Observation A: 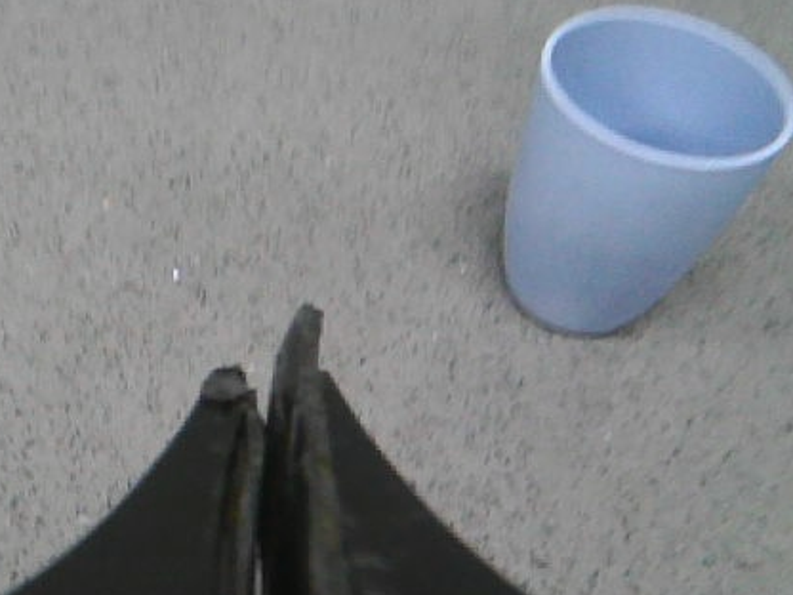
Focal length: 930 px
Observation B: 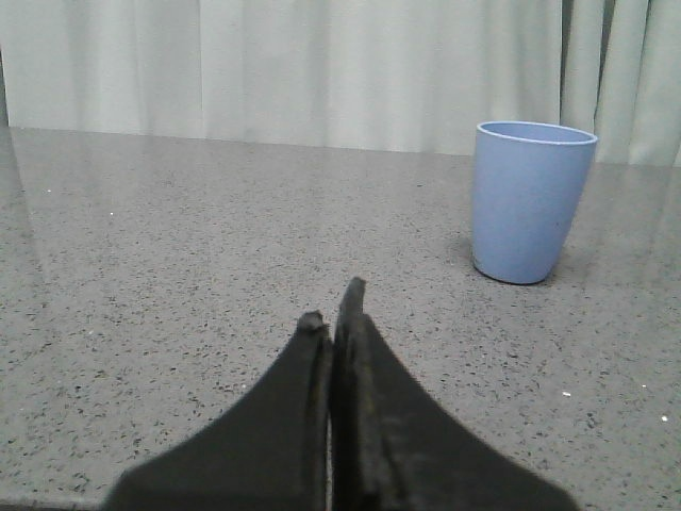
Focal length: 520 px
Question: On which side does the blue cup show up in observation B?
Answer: right

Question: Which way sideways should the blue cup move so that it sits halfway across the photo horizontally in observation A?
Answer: left

